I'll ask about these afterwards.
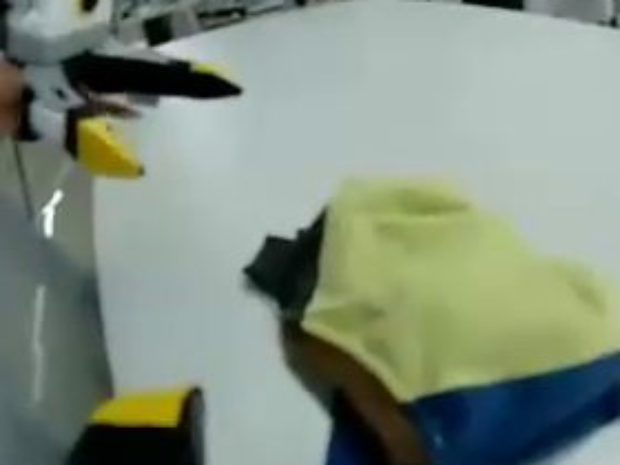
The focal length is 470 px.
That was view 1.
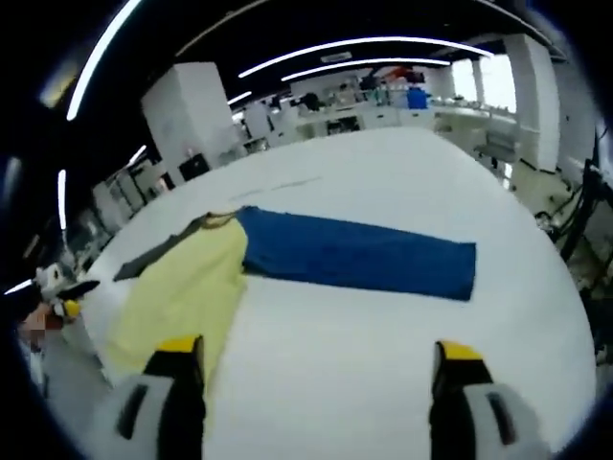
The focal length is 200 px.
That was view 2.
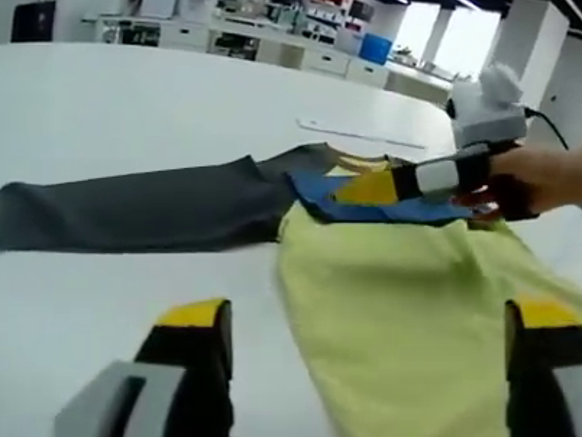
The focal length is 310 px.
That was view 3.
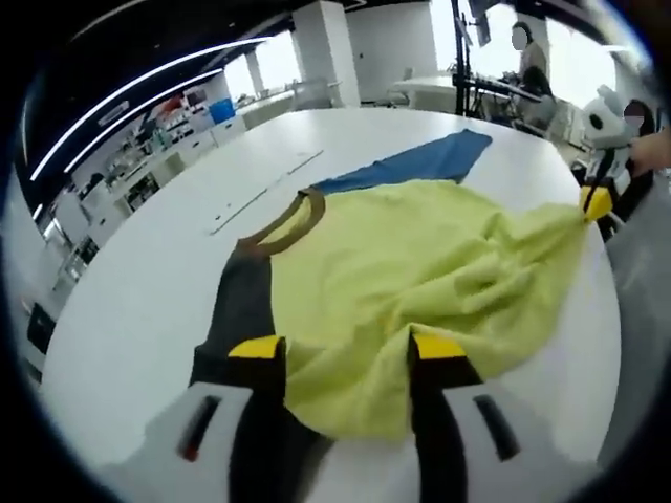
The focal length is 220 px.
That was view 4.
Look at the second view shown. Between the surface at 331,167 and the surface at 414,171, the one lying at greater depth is the surface at 331,167.
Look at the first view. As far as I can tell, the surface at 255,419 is 0.260 m from the camera.
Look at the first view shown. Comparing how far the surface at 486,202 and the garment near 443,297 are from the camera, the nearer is the garment near 443,297.
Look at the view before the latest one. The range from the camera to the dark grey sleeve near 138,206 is 0.275 m.
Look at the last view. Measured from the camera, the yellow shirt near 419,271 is 0.175 m away.
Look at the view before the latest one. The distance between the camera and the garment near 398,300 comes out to 0.246 m.
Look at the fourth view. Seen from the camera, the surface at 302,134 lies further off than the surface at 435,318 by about 0.431 m.
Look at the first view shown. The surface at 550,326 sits 0.203 m from the camera.
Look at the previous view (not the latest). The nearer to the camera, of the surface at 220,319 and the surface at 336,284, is the surface at 220,319.
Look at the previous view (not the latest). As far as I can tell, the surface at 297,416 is 0.158 m from the camera.
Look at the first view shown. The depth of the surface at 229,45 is 1.286 m.
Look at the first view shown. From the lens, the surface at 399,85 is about 0.676 m away.
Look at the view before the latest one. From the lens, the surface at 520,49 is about 2.922 m away.
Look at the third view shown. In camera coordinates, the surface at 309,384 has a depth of 0.178 m.
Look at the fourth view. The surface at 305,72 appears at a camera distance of 3.341 m.
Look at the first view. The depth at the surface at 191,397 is 0.105 m.
